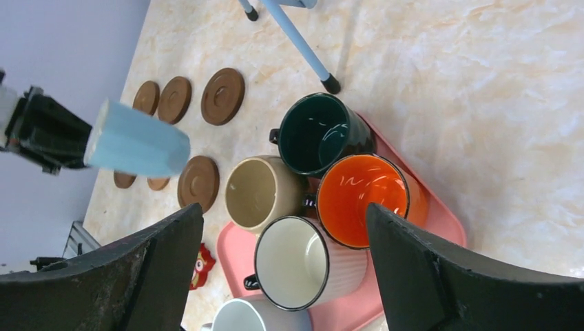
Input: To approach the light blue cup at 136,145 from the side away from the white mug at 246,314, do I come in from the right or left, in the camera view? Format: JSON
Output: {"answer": "left"}
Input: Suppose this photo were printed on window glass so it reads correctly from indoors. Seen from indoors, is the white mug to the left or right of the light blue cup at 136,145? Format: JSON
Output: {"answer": "right"}
